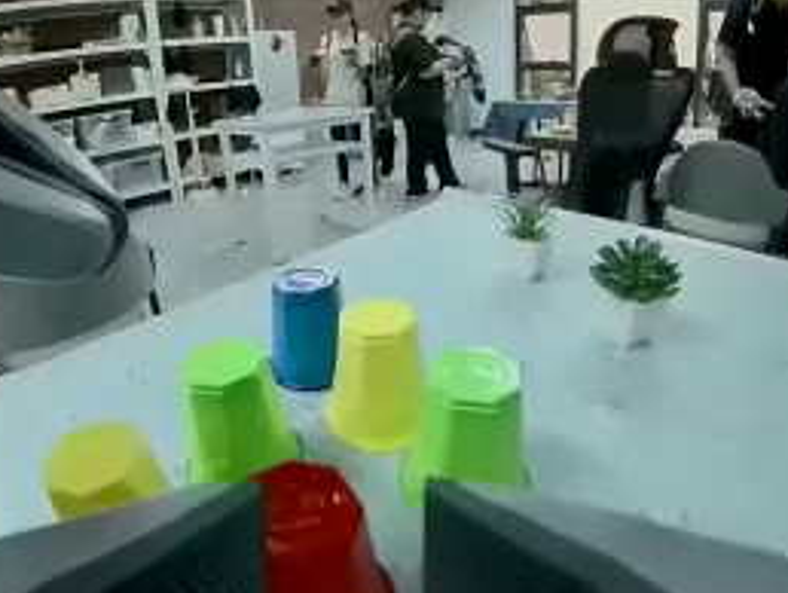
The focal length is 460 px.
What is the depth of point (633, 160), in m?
1.30
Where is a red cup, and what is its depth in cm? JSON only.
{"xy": [328, 591], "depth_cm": 13.6}
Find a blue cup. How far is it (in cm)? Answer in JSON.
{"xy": [306, 291], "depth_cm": 31.1}
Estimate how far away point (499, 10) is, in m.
5.17
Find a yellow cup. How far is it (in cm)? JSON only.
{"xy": [383, 380], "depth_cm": 26.0}
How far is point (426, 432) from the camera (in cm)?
21.8
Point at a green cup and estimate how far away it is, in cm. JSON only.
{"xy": [471, 423], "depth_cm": 19.9}
